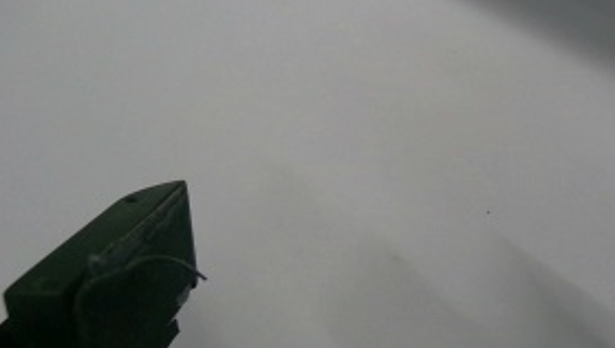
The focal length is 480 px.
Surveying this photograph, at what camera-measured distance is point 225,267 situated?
14.0 cm

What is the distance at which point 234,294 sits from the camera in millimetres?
135

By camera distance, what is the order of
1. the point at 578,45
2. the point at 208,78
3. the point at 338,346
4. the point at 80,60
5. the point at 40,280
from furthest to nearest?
the point at 80,60, the point at 208,78, the point at 578,45, the point at 338,346, the point at 40,280

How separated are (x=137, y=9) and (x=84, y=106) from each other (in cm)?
5.3

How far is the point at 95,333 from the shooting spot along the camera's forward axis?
0.215 ft

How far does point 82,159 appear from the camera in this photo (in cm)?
17.7

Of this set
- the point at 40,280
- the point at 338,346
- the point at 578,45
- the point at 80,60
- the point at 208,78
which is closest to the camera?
the point at 40,280

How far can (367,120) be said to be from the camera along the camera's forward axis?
6.11 inches

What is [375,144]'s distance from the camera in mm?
150

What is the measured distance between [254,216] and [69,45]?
0.126 m

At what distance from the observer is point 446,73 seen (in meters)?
0.158

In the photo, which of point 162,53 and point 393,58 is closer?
point 393,58

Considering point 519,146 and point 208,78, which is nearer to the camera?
point 519,146

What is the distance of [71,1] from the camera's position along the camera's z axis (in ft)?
0.754

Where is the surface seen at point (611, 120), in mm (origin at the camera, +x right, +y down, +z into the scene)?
(92, -16, 134)

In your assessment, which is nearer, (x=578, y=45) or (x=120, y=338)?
(x=120, y=338)

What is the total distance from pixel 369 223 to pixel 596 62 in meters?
0.092

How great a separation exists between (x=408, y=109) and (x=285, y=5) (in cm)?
7.5

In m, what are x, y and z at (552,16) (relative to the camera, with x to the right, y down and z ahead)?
(0.087, -0.056, 0.160)

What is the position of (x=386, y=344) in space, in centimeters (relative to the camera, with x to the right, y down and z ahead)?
(2.0, 4.2, 11.8)

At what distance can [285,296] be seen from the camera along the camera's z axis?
0.430ft

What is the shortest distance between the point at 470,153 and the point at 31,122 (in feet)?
0.529
